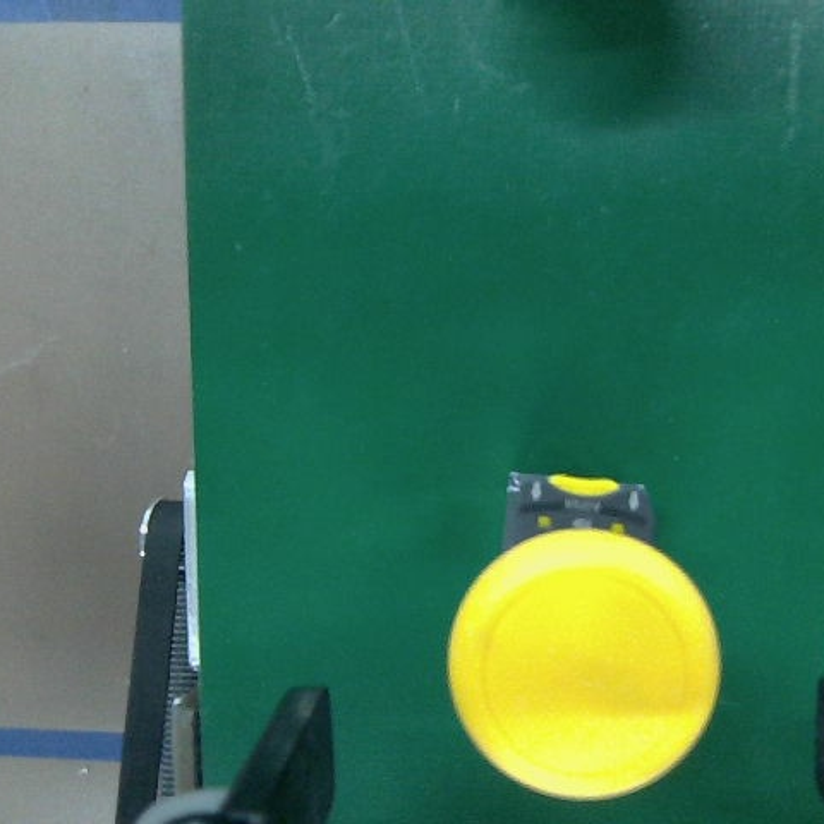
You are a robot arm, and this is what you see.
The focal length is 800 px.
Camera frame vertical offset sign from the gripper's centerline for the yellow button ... Up
